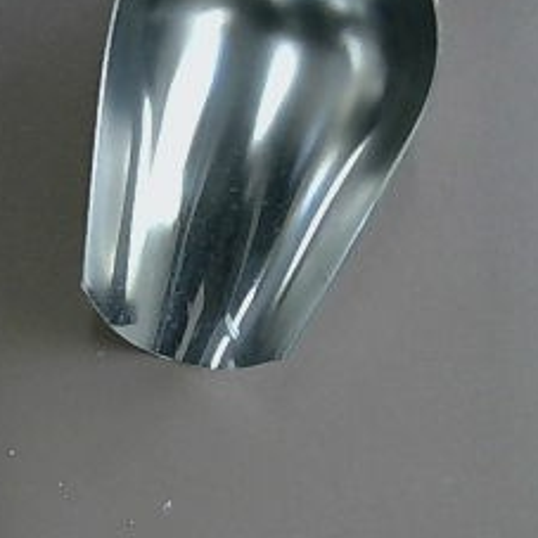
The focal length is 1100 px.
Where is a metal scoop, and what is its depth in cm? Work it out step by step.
Position in the image: (271, 58)
Edge pixels: (106, 47), (421, 107)
Apparent span = sqrt((421 - 106)^2 + (107 - 47)^2) = 321 px
True span: about 9.5 cm
Distance = focal length * true span / apparent span = 1100 * 9.5 / 321 = 32.6 cm
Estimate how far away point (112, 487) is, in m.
0.358
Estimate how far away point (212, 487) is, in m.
0.359
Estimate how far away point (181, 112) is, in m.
0.333
